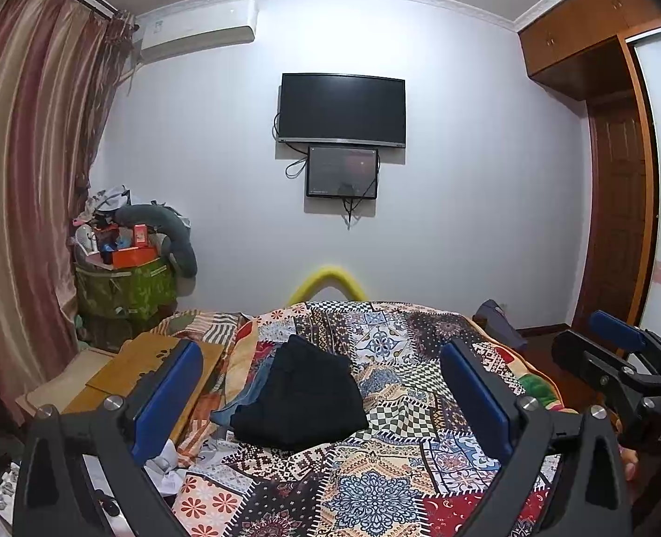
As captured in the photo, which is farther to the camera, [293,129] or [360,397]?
[293,129]

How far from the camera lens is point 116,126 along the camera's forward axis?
56.81 inches

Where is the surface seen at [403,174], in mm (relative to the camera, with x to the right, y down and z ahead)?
(440, -562, 1618)

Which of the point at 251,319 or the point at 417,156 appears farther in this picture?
the point at 417,156

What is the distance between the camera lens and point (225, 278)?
174.1 cm

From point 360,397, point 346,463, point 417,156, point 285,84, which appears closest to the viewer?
point 346,463

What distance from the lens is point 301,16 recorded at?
1.330 metres

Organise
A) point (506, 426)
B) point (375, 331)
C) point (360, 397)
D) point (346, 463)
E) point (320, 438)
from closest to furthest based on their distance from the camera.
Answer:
point (506, 426), point (346, 463), point (320, 438), point (360, 397), point (375, 331)

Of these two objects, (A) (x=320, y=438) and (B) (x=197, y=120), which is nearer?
(A) (x=320, y=438)

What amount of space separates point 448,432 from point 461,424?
1.96 inches

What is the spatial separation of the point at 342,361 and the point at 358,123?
129.9cm

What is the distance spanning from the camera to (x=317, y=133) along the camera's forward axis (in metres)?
1.486

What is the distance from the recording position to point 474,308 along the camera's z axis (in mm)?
1861

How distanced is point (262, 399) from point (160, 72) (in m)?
2.096

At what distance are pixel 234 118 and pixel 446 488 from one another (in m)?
1.876

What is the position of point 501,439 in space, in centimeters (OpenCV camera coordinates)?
(6.3, 6.3, 7.8)

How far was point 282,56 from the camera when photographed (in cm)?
140.8

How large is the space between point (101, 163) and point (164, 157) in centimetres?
58.9

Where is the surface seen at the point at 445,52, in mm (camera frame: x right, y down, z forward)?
(790, -1442, 1410)

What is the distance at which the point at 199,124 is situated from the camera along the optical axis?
4.905ft

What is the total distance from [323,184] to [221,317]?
897 mm

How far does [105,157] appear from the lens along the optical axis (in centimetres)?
149.2

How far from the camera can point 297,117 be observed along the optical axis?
4.787ft
